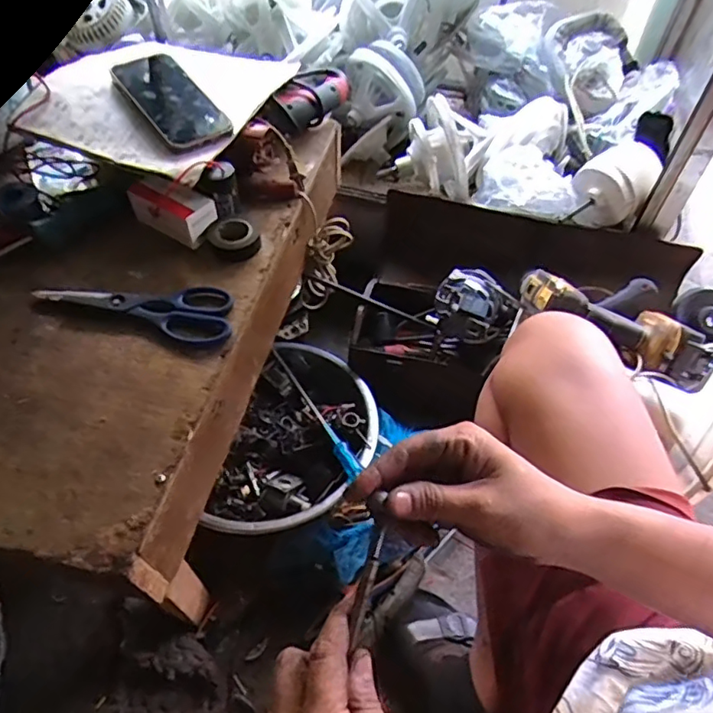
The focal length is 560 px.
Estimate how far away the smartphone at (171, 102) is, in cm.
64.4
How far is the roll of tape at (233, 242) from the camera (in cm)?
63.1
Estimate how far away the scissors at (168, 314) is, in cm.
57.5
